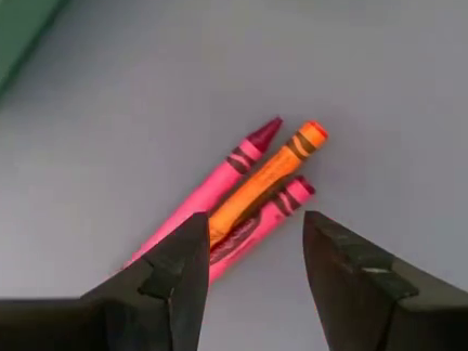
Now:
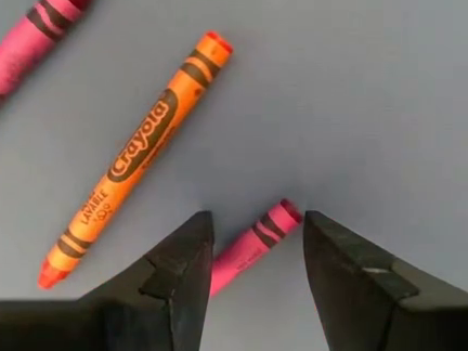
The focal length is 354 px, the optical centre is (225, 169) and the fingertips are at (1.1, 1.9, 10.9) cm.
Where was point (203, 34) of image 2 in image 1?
[303, 120]
